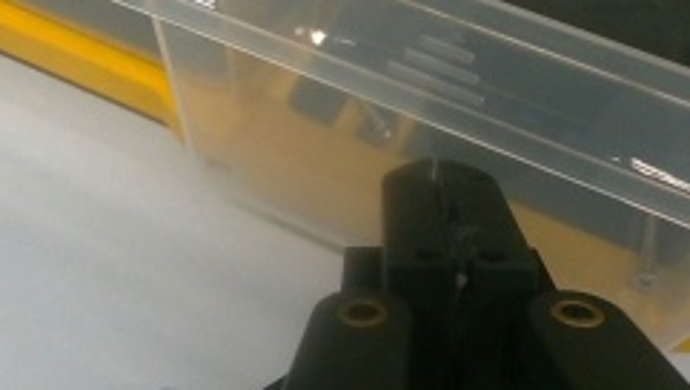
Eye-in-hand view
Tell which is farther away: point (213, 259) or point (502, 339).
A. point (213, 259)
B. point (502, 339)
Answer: A.
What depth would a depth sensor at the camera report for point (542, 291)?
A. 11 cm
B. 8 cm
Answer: B.
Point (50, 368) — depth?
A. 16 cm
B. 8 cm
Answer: A.
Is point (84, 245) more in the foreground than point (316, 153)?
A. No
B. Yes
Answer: A.
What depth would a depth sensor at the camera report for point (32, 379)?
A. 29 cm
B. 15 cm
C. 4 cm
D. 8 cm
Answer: B.
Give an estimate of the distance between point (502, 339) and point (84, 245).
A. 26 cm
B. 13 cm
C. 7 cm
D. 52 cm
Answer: B.
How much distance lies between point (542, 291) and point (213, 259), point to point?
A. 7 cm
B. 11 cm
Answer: B.
